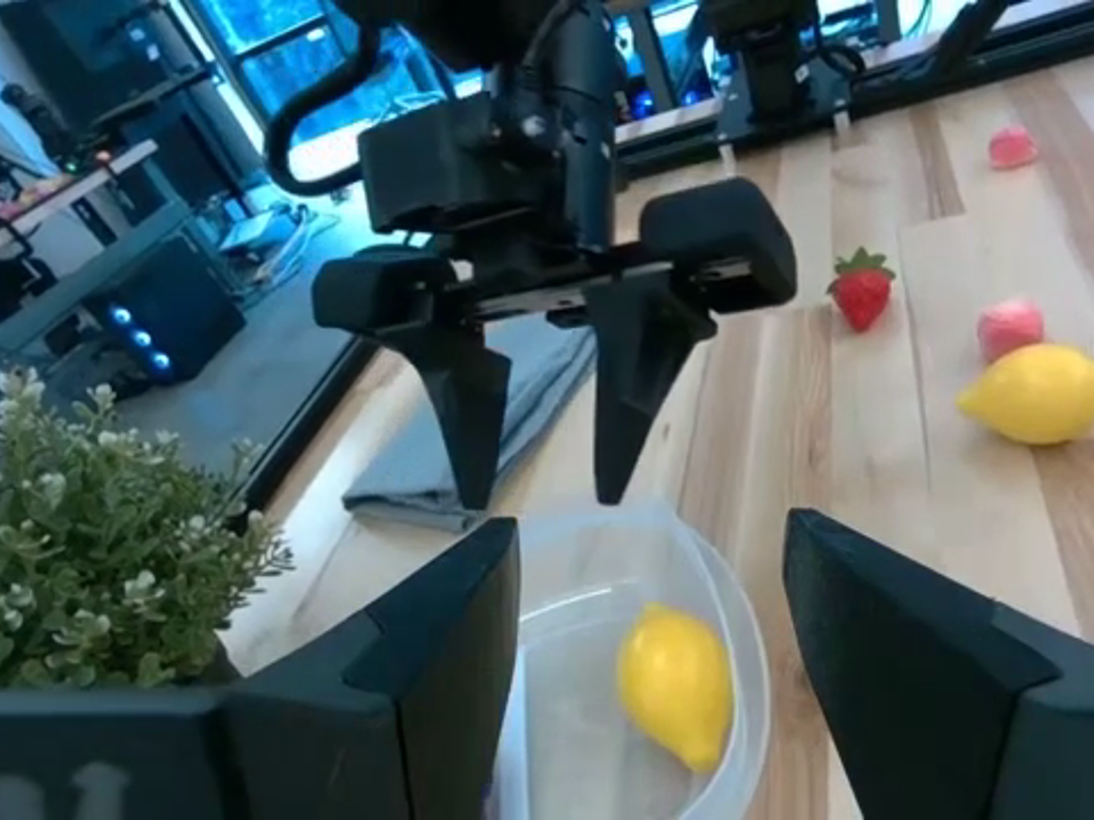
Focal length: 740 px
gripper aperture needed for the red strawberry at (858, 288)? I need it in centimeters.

3.5

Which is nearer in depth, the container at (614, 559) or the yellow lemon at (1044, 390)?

yellow lemon

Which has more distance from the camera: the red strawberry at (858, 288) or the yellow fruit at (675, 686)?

red strawberry

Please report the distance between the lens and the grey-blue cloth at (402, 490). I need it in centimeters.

45.3

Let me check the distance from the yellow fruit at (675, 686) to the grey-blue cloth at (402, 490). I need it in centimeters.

24.3

